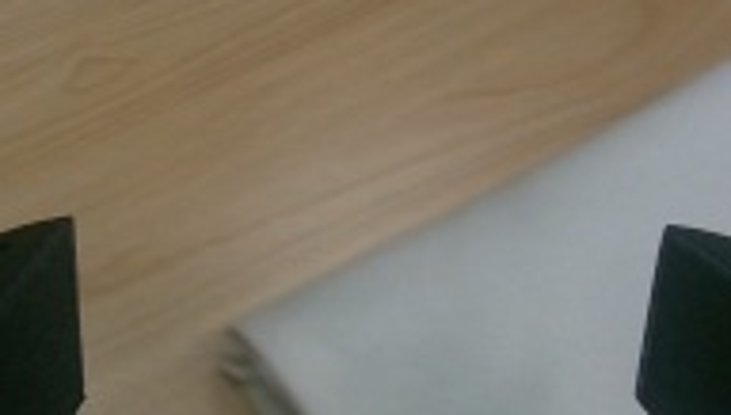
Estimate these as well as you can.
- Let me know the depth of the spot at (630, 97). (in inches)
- 10.1 in
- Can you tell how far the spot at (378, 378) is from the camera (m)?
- 0.170 m
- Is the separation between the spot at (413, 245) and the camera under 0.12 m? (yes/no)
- no
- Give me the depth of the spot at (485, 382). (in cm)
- 17.6 cm
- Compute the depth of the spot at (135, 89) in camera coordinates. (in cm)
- 21.5 cm
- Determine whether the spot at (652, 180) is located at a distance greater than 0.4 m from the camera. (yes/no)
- no
